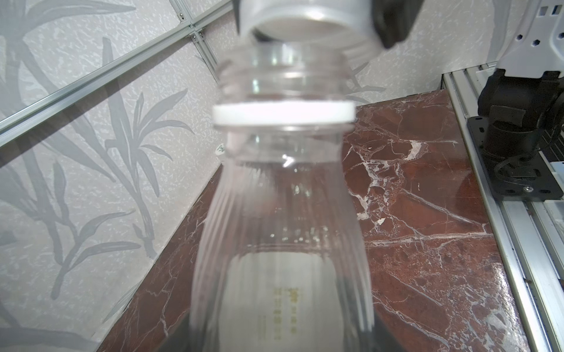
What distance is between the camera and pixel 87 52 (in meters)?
0.475

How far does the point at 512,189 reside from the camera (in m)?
0.307

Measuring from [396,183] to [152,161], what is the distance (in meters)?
0.651

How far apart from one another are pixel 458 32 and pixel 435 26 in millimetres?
55

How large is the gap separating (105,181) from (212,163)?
13.23 inches

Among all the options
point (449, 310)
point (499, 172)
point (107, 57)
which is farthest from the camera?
point (107, 57)

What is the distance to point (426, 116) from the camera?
498mm

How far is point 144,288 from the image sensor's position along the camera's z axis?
19.57 inches

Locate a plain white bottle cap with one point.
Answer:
(302, 15)

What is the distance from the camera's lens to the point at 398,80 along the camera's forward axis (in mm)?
614

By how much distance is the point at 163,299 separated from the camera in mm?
454

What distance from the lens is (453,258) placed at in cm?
29.2

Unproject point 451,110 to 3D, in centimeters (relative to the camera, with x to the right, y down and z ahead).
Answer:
(41.1, -14.5, 47.7)

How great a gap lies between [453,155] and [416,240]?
0.650 feet

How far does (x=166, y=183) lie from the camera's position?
24.62 inches

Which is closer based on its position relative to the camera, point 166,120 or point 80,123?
point 80,123

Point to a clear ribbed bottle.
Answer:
[284, 189]

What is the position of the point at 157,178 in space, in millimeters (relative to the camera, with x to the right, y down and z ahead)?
(-376, 12, 602)

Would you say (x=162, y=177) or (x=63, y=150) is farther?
(x=162, y=177)
